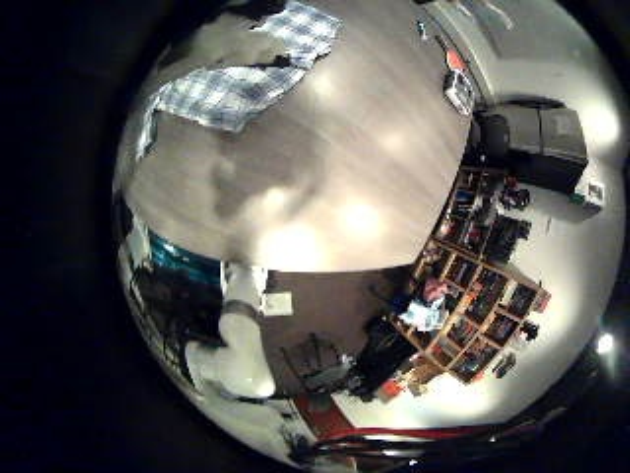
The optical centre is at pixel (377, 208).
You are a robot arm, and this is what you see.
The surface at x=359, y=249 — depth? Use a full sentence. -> In camera coordinates, the surface at x=359, y=249 has a depth of 40.4 cm.
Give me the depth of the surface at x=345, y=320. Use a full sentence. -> In camera coordinates, the surface at x=345, y=320 has a depth of 149.1 cm.
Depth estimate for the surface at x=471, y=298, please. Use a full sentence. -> The surface at x=471, y=298 appears at a camera distance of 140.4 cm.
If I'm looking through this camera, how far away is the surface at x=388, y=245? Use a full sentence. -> Judging by eye, the surface at x=388, y=245 is 46.9 cm from the camera.
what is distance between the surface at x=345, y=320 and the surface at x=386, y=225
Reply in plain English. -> Straight-line distance, the surface at x=345, y=320 to the surface at x=386, y=225: 171.8 cm.
